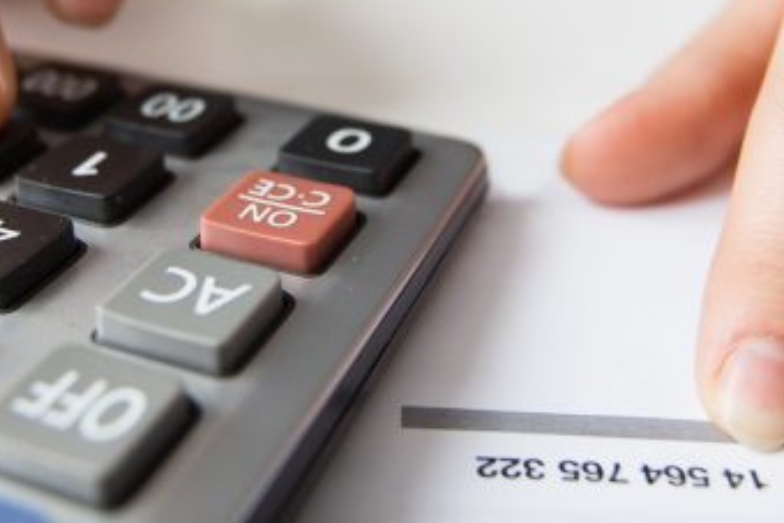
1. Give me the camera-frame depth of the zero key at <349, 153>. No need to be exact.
6 in
